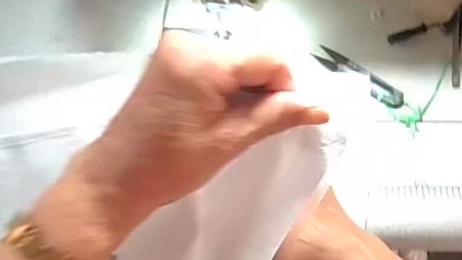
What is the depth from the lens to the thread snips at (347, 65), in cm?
43.6
